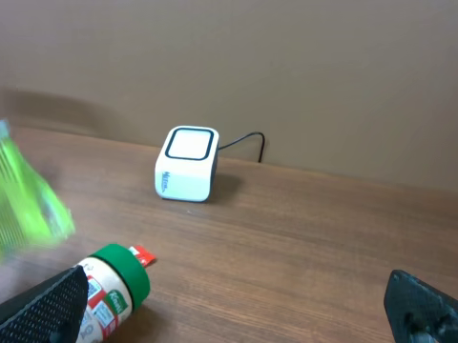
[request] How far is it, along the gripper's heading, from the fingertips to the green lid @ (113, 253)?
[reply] Ignoring sideways offset, the green lid @ (113, 253) is ahead of the fingertips along the tool axis by 13.8 cm.
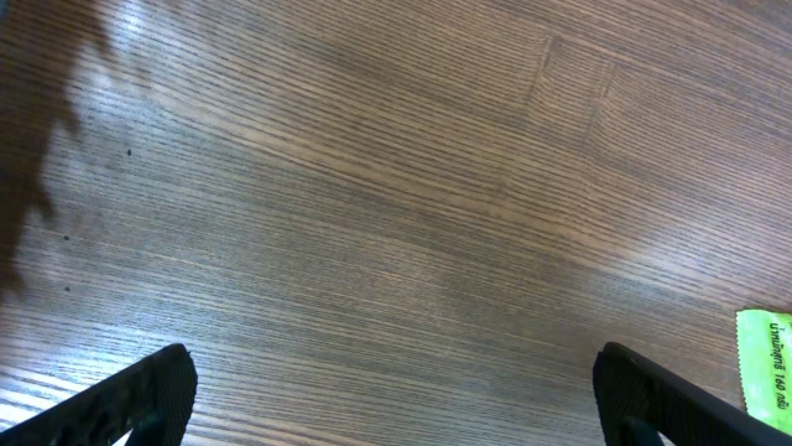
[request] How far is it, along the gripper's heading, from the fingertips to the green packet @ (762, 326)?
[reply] Ignoring sideways offset, the green packet @ (762, 326) is ahead of the fingertips along the tool axis by 10.5 cm.
